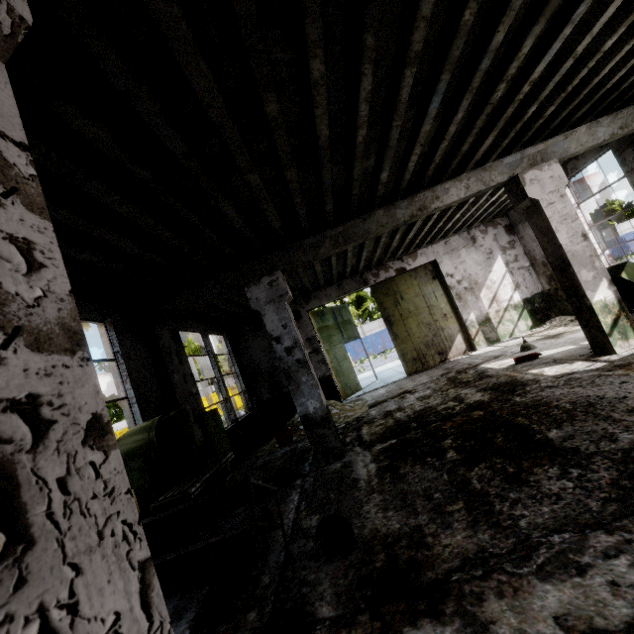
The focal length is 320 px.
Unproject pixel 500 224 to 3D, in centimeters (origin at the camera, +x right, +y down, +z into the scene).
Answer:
(726, -366, 1252)

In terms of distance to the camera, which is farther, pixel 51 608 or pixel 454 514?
pixel 454 514

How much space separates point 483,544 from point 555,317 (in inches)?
480

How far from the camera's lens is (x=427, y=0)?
276 centimetres

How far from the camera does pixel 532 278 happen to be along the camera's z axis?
1223cm

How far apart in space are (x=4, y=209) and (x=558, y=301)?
1448 cm

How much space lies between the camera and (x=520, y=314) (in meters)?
12.1

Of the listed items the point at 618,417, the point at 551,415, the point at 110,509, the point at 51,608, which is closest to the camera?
the point at 51,608

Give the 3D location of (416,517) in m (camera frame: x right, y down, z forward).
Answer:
(1.07, 2.16, 3.42)

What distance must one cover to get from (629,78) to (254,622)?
9588mm

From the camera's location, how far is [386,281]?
509 inches

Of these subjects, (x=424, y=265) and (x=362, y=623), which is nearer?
(x=362, y=623)

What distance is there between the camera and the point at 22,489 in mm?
645

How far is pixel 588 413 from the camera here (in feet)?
13.7

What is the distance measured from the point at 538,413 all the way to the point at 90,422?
566 cm

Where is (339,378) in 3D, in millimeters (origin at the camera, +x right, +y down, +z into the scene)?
(907, 2519, 12898)

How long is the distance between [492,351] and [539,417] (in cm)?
685

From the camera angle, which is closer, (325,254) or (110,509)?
(110,509)

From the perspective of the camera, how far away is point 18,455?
66cm

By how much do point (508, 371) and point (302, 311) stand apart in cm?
748

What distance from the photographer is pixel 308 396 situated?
627 centimetres

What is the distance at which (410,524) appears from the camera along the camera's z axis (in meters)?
3.34

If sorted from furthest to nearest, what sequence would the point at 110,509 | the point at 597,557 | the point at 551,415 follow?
the point at 551,415
the point at 597,557
the point at 110,509
